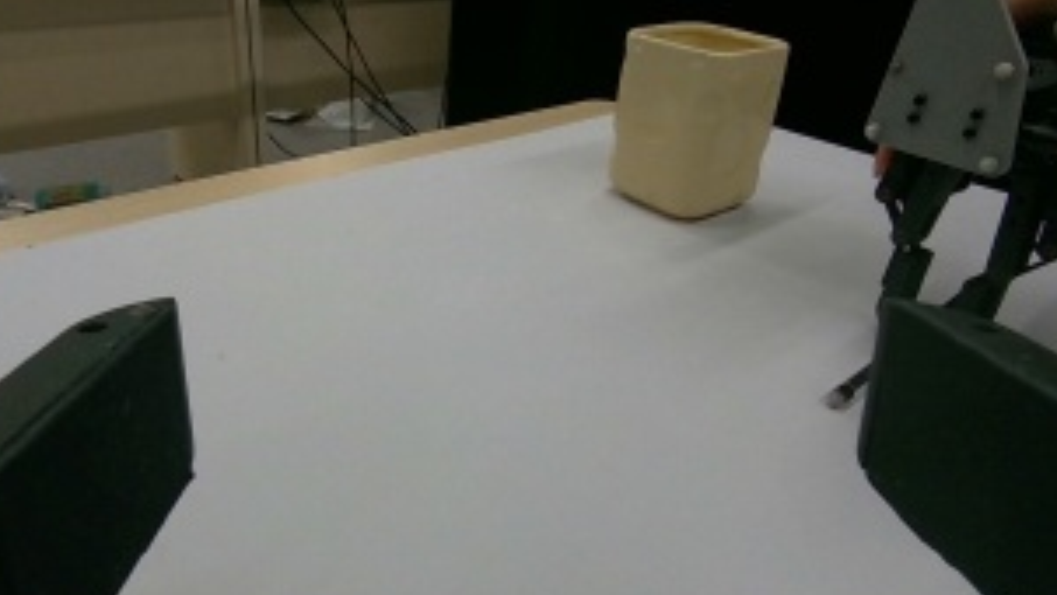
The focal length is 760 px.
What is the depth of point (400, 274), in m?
0.413
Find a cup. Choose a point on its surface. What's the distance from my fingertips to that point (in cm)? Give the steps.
Where the fingertips would meet: pixel (529, 326), depth ≈ 11.4 cm
Cup: pixel (694, 120), depth ≈ 46.5 cm
Forward = object depth - fingertip depth = 46.5 - 11.4 = 35.1 cm
Right of the fingertips ≈ 13.1 cm
Down from the fingertips ≈ -10.3 cm
Distance = √(forward² + right² + down²) = √(35.1² + 13.1² + (-10.3)²) = 38.9 cm
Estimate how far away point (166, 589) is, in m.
0.227
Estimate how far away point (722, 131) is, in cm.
46.6
